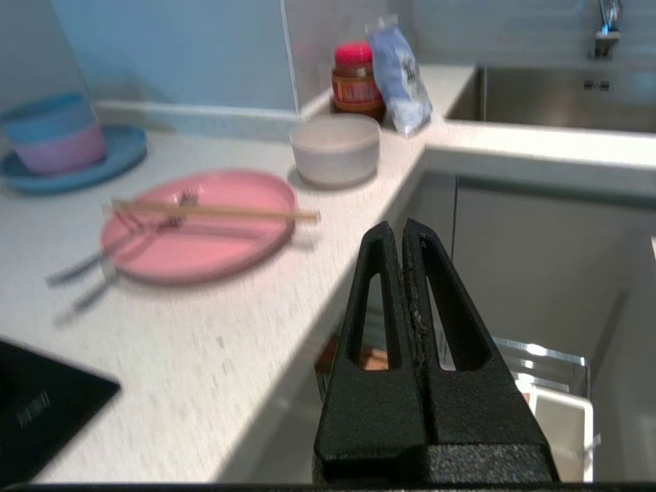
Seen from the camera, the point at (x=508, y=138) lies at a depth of 610 millimetres.
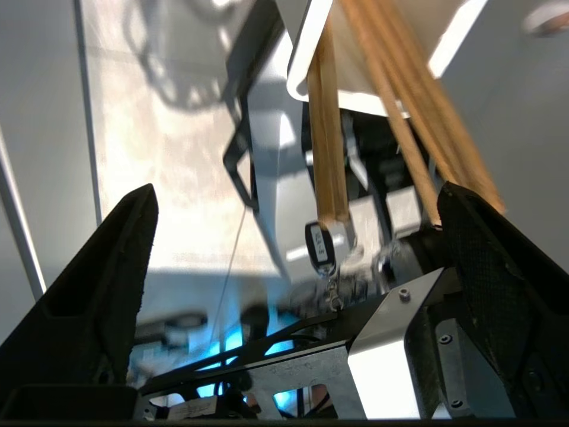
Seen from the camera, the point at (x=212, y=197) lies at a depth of 1033 millimetres.
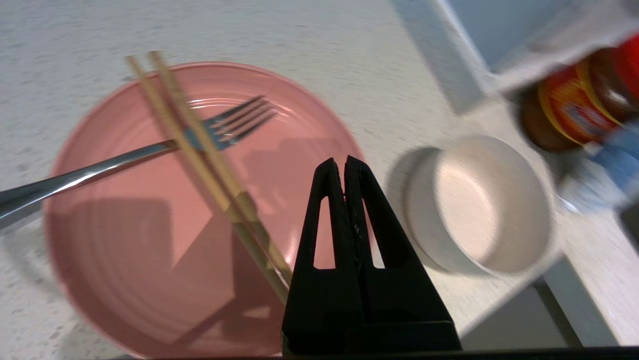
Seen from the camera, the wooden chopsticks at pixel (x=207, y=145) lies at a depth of 233 millimetres.
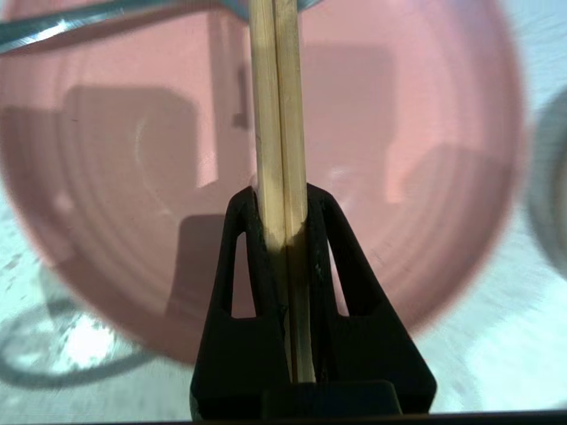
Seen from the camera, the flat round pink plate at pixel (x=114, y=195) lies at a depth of 155 millimetres.
